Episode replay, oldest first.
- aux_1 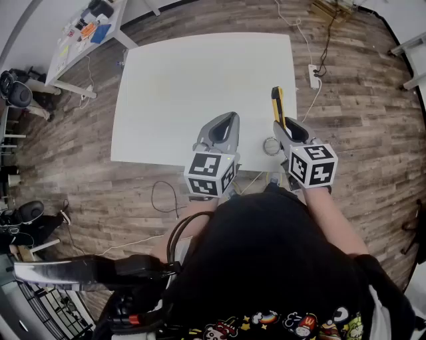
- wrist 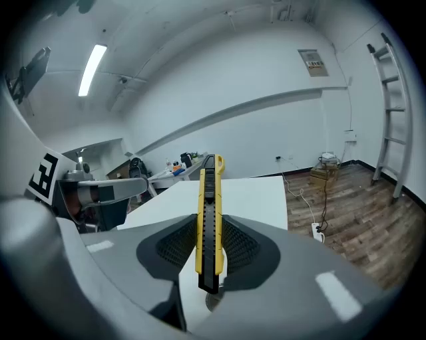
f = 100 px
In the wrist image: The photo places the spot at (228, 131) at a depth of 1.73 metres.
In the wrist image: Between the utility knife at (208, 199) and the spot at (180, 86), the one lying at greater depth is the spot at (180, 86).
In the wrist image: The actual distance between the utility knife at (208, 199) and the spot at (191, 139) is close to 2.09 metres.
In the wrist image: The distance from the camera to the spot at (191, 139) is 2.06 metres.
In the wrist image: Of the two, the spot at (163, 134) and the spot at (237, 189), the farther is the spot at (163, 134).
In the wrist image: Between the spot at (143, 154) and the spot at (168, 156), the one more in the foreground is the spot at (168, 156).
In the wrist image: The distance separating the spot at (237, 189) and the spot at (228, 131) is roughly 1.47 metres.
